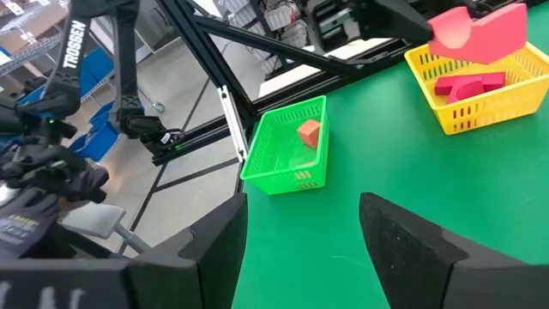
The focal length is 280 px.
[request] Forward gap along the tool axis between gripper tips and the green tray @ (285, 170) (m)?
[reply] I'd say 0.223 m.
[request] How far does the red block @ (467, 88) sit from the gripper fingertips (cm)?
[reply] Looks like 33.3 cm.
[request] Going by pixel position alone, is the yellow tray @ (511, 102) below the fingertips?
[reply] No.
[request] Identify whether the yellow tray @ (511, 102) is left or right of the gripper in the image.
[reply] Right, no doubt.
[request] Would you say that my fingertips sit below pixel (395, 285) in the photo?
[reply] No.
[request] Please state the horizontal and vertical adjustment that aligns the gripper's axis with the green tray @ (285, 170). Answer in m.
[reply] Go 0.001 m right and 0.082 m down.
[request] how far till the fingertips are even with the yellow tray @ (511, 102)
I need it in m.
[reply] That'd be 0.193 m.
